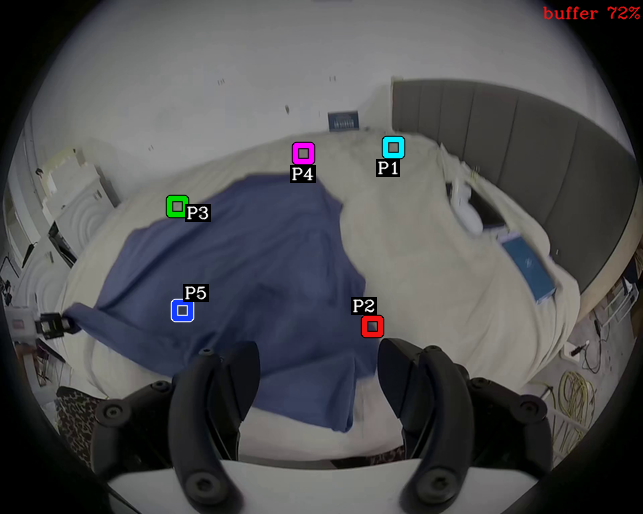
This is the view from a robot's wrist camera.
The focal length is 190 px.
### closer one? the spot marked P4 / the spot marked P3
the spot marked P3

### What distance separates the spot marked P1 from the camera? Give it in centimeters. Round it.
57cm

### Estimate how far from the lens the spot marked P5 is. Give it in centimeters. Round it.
24cm

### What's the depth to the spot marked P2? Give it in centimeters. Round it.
20cm

